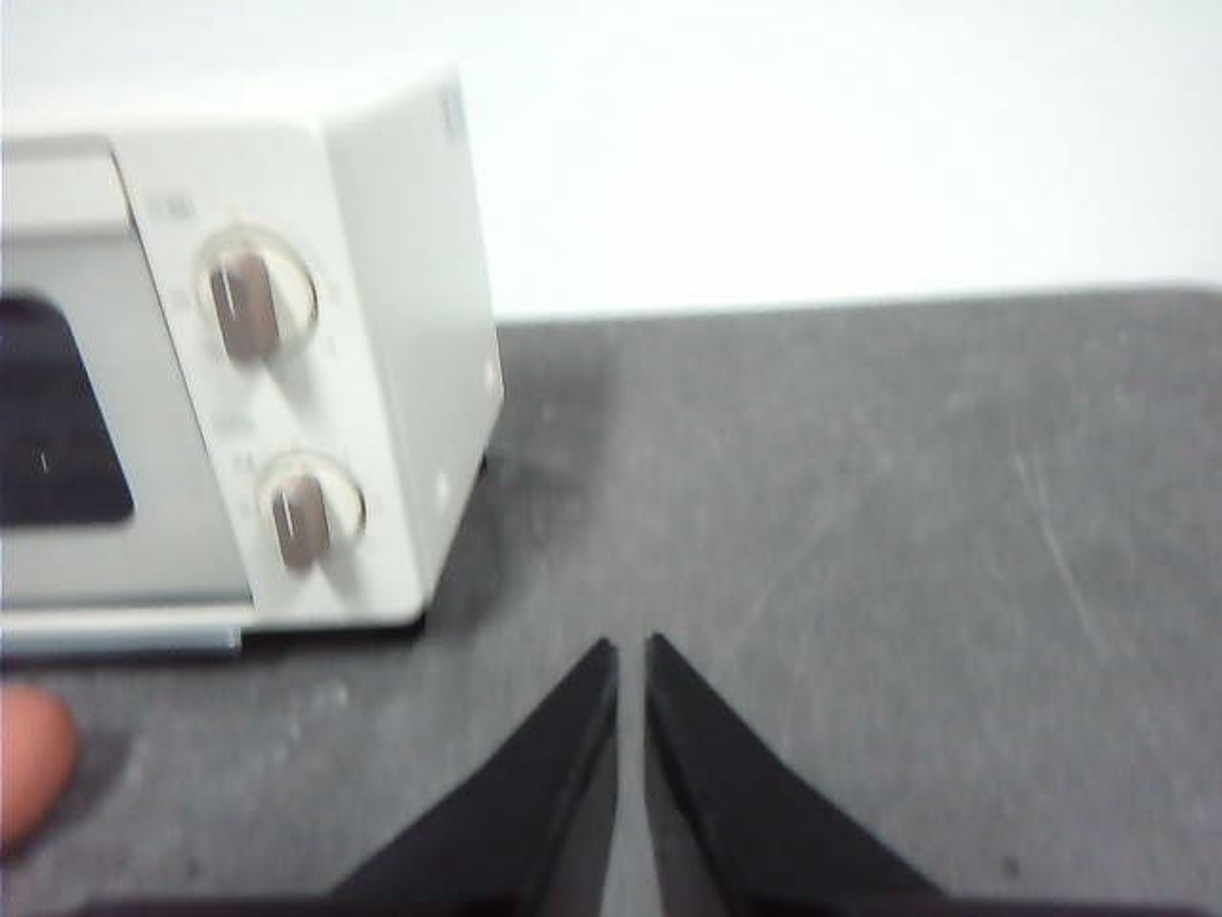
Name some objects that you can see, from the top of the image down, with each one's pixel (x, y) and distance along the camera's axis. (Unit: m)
- white toaster oven: [251, 365], 0.281 m
- reddish-brown round object: [39, 746], 0.276 m

